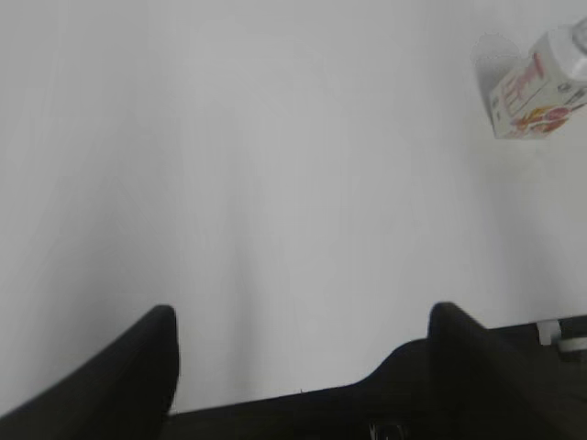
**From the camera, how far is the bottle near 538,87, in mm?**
approximately 350 mm

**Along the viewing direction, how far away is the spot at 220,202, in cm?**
approximately 35.1 cm

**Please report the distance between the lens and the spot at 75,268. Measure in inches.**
approximately 12.6 in

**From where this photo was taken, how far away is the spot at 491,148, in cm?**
approximately 39.6 cm

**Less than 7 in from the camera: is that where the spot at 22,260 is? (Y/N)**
N

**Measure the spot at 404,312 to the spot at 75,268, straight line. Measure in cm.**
approximately 23.5 cm

